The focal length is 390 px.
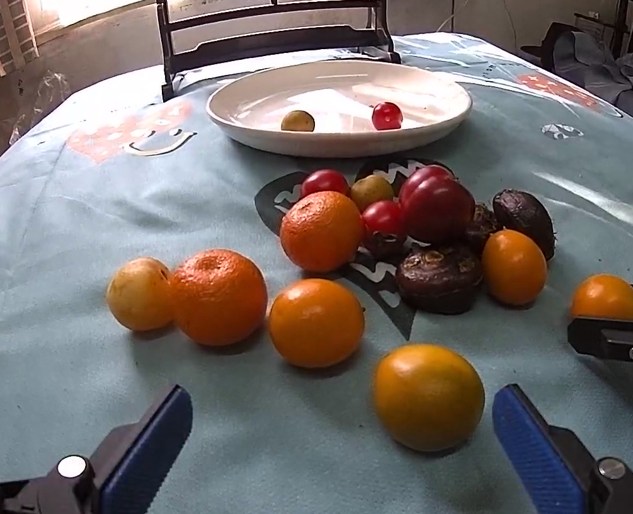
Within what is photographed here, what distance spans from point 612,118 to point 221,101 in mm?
498

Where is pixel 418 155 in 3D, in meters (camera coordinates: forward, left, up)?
(0.299, -0.082, 0.083)

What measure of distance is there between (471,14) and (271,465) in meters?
1.454

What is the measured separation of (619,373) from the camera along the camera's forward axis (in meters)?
0.139

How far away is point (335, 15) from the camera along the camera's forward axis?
3.513 ft

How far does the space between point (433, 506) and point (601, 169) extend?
324 mm

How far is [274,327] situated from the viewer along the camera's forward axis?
153mm

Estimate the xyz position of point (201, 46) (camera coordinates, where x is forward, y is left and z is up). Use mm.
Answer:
(520, 182, 328)

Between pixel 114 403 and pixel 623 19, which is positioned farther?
pixel 623 19

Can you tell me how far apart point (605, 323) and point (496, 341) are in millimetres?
53

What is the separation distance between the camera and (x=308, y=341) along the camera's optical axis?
149 millimetres

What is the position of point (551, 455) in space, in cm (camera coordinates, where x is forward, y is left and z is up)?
(6.8, -5.3, -4.5)

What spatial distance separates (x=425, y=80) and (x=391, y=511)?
422mm

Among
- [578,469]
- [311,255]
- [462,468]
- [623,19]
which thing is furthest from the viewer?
[623,19]

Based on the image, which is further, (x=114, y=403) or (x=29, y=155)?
(x=29, y=155)

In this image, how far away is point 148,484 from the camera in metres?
0.077

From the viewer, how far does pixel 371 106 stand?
387mm

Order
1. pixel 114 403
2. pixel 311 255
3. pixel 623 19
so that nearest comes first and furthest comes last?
1. pixel 114 403
2. pixel 311 255
3. pixel 623 19

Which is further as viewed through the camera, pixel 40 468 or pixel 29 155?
pixel 29 155

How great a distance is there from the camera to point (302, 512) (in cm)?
11.5

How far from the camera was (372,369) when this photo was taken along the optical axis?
16.1 centimetres

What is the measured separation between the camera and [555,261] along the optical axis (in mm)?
203

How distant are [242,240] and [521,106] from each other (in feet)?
1.178
